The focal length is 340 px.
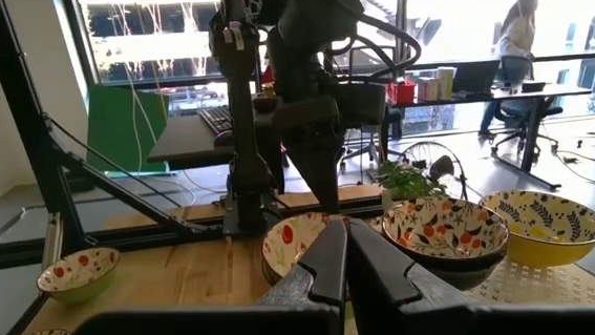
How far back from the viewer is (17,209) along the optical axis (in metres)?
2.977

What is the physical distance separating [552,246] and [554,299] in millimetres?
52

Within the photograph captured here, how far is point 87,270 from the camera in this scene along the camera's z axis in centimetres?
62.6

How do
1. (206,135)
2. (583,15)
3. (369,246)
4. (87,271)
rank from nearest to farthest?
(369,246), (87,271), (206,135), (583,15)

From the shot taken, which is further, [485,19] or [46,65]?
[485,19]

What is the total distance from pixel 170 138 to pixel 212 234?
0.693 metres

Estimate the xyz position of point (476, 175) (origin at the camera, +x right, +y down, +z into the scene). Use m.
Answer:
(1.649, 0.077, 3.034)

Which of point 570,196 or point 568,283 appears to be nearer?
point 568,283

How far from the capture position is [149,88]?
3.580 meters

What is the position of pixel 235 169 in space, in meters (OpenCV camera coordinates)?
(-0.124, 0.004, 0.697)

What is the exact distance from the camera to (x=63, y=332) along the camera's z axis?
460 mm

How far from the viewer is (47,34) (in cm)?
303.7

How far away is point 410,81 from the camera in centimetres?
241.2

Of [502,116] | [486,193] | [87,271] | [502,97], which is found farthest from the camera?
[502,116]

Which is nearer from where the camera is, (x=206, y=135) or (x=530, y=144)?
(x=206, y=135)

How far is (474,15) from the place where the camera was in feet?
11.821

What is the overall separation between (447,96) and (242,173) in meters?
2.132

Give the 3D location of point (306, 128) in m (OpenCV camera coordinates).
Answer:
(0.009, -0.035, 0.310)

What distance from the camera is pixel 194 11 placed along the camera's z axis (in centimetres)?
342.4

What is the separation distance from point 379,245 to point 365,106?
0.947 feet

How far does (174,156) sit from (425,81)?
1.868 metres

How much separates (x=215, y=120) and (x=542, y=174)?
295.8cm

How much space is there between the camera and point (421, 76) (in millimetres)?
2484
